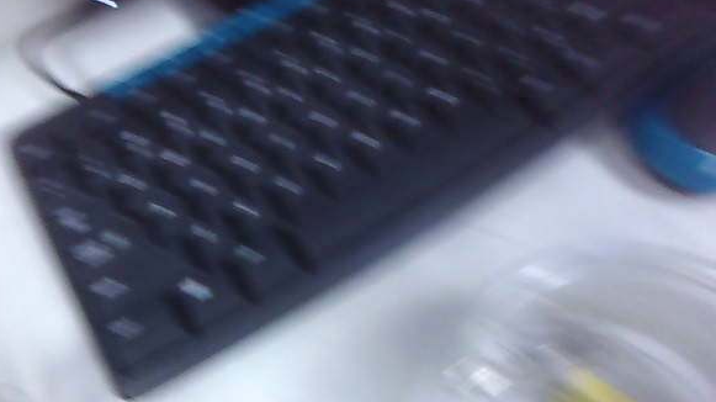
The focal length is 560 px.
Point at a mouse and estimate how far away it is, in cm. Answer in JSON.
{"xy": [673, 116], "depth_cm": 21.6}
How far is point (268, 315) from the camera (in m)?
0.212
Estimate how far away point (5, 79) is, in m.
0.319
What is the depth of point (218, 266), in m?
0.215
